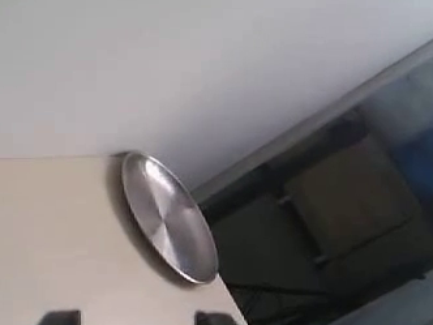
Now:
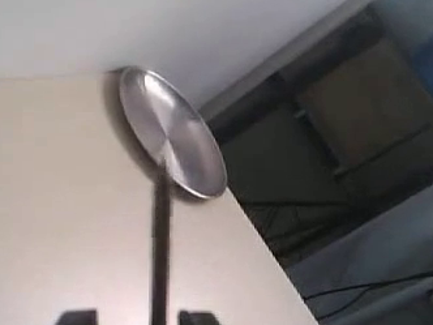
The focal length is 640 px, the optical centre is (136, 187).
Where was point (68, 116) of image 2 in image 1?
[74, 197]
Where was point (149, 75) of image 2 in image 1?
[150, 160]
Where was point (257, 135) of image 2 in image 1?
[243, 218]
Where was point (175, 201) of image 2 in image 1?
[169, 284]
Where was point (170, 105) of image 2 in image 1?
[168, 190]
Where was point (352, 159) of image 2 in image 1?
[335, 249]
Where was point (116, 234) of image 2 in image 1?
[113, 314]
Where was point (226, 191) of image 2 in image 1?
[216, 277]
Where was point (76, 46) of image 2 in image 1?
[87, 133]
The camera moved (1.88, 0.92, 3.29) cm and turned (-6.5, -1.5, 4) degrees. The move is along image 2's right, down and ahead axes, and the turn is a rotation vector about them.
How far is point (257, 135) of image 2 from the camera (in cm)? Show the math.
In image 1: (243, 218)
Lens distortion: small
Without the rotation = (243, 218) rotated by (6.5, 1.5, -4) degrees = (260, 137)
Disparity in x = 260 - 257 = 3 px, too small to triangulate
Depth by eye ≈ 368.0 cm
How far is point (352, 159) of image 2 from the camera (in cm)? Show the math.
In image 1: (335, 249)
Lens distortion: small
Without the rotation = (335, 249) rotated by (6.5, 1.5, -4) degrees = (354, 162)
Disparity in y = 162 - 159 = 3 px, too small to triangulate
Depth by eye ≈ 387.3 cm
